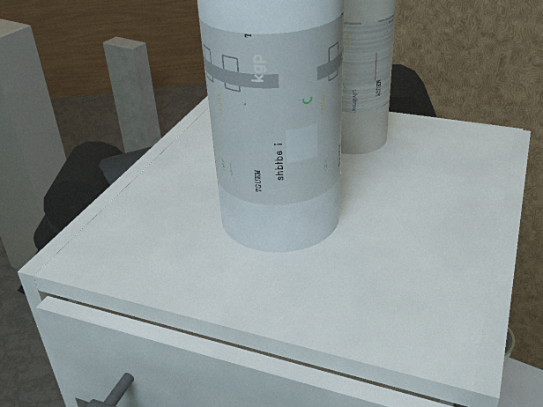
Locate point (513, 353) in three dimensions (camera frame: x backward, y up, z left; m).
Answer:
(-1.281, -0.308, -0.496)

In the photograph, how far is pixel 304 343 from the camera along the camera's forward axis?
36.4 centimetres

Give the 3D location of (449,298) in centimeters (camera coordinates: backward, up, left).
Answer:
(-38.9, -5.9, -11.0)

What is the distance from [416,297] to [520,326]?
3.132ft

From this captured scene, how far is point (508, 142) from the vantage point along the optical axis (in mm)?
543

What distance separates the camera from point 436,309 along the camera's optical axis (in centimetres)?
38.1

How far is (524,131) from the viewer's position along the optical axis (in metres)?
0.556

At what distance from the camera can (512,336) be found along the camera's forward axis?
2.702ft

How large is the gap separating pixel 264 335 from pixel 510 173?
25.6 cm

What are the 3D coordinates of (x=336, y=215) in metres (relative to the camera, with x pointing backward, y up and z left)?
(-0.446, -0.008, -0.046)

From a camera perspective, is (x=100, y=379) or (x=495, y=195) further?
(x=495, y=195)

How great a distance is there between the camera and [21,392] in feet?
5.783

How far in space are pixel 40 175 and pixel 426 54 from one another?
1.257 m

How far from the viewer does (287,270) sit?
1.367 ft

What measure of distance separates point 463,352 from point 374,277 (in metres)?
0.077

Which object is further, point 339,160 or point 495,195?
point 495,195

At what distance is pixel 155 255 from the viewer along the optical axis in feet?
1.433

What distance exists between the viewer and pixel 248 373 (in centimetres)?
37.4

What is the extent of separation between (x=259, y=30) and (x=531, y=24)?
736 mm

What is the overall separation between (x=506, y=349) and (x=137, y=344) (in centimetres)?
60.1
